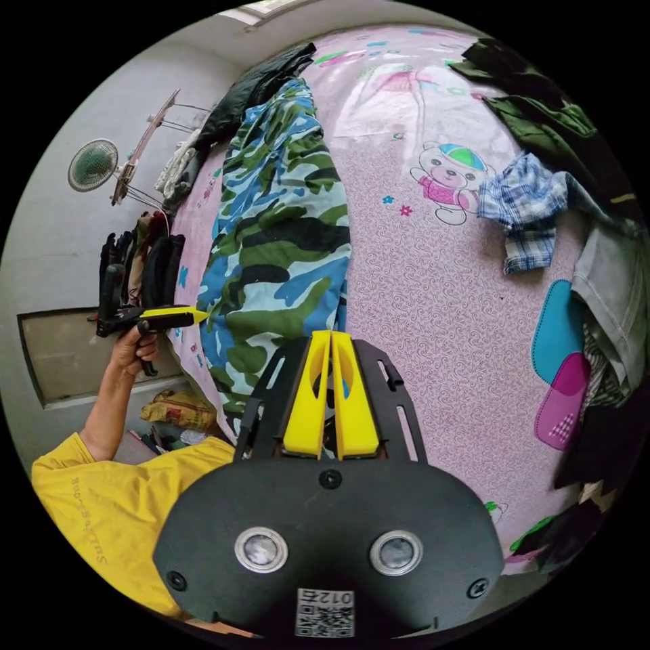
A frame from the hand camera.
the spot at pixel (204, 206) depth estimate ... 512 millimetres.
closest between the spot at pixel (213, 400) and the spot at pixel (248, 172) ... The spot at pixel (248, 172).
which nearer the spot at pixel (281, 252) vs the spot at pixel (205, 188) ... The spot at pixel (281, 252).
